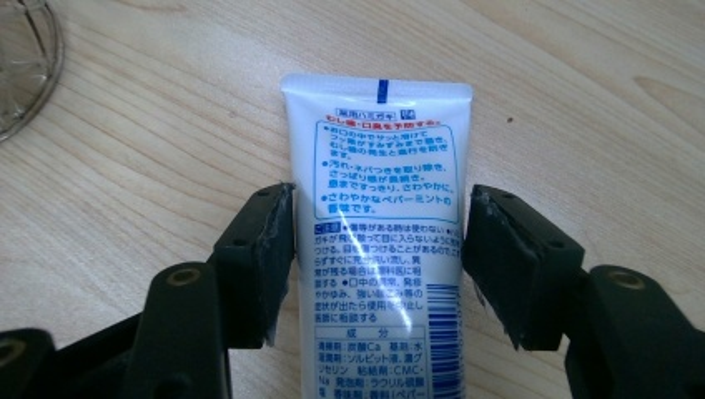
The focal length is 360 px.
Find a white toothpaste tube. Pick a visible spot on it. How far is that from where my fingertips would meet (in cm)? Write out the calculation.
Where the fingertips would meet: pixel (380, 227), depth ≈ 11.2 cm
White toothpaste tube: pixel (378, 167), depth ≈ 10.2 cm
Forward = object depth - fingertip depth = 10.2 - 11.2 = -1.0 cm
Right of the fingertips ≈ -0.1 cm
Down from the fingertips ≈ -1.8 cm
Total distance = sqrt(forward^2 + right^2 + down^2) = sqrt((-1.0)^2 + (-0.1)^2 + (-1.8)^2) = 2.1 cm
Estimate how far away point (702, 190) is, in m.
0.128
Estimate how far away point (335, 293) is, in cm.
8.7
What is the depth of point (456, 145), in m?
0.104
